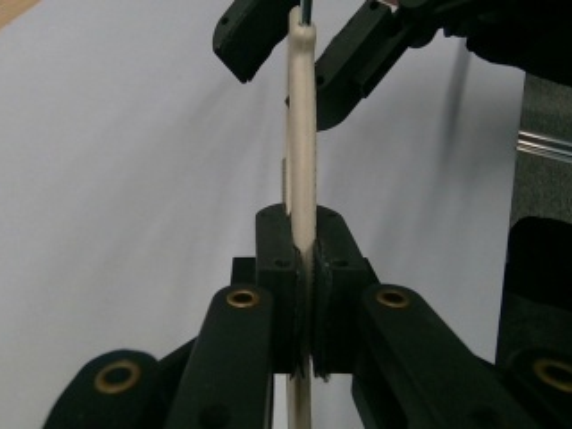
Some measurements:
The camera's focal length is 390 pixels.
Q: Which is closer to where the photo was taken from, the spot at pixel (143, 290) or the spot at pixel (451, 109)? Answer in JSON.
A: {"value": "spot at pixel (143, 290)"}
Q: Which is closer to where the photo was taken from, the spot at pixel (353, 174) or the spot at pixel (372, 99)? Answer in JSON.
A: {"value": "spot at pixel (353, 174)"}
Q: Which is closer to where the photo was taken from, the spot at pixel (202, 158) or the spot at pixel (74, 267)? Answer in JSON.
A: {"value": "spot at pixel (74, 267)"}
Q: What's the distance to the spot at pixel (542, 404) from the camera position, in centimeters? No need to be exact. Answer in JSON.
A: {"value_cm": 5}
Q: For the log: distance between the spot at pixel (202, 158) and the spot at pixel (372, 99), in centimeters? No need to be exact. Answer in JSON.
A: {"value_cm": 15}
